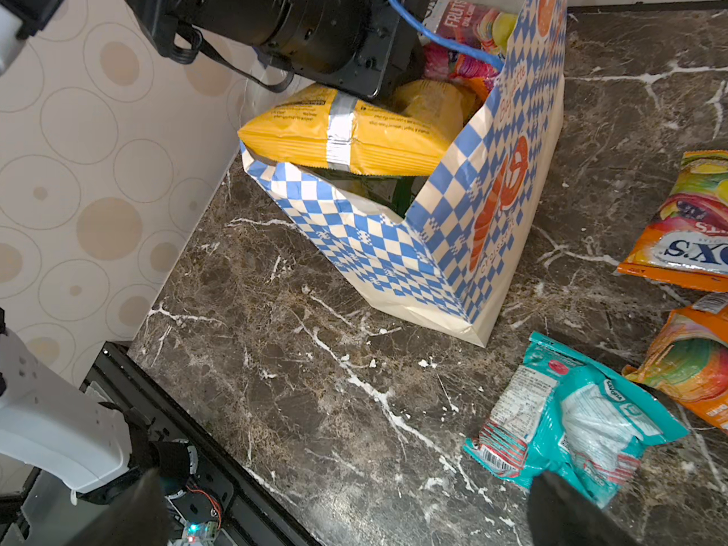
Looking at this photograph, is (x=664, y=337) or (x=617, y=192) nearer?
(x=664, y=337)

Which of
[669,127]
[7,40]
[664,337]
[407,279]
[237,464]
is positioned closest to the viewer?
[7,40]

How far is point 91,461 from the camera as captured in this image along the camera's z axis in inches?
14.33

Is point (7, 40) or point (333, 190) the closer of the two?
point (7, 40)

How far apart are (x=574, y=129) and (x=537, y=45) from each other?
0.25 m

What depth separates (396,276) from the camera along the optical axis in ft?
0.99

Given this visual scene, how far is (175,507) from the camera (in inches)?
19.28

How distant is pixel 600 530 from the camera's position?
0.07 meters

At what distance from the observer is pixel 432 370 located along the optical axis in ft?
1.43

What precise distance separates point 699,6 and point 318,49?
51.9cm

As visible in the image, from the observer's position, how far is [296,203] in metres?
0.26

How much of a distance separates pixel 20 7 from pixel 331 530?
46.3 centimetres

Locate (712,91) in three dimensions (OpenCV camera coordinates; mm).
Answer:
(371, -180, 425)

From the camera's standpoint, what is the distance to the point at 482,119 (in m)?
0.22

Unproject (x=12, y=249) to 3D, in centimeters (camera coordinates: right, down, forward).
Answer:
(-52.3, -3.2, 54.2)

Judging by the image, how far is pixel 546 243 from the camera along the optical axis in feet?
1.43

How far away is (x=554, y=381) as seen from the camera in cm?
34.2

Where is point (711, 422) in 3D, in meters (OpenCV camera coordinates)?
(0.275, 0.111, 0.313)

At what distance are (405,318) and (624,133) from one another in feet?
1.03

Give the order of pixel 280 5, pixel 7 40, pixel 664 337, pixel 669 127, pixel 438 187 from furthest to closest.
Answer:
pixel 669 127, pixel 664 337, pixel 438 187, pixel 280 5, pixel 7 40

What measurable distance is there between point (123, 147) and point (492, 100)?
63.4 centimetres

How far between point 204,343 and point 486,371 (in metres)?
0.42

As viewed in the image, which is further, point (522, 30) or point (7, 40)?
point (522, 30)
